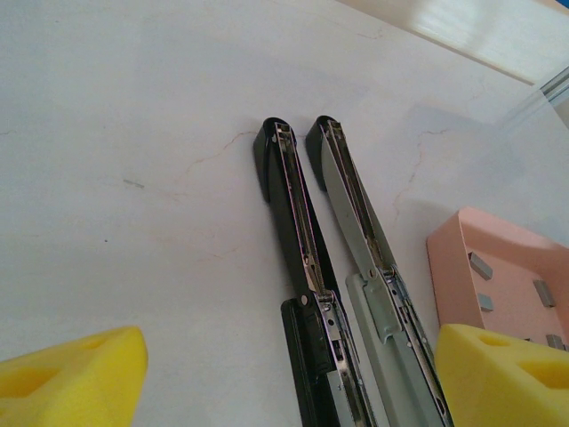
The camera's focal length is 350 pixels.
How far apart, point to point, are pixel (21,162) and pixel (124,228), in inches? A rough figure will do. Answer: roughly 3 in
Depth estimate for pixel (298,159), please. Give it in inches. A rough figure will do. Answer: Around 10 in.
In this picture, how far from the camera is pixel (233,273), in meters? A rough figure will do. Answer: It's about 0.22 m away.
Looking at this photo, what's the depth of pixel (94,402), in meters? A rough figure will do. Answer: 0.07 m from the camera.
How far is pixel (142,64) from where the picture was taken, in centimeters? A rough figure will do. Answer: Close to 28 cm.
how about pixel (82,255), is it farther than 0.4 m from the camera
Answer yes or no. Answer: No
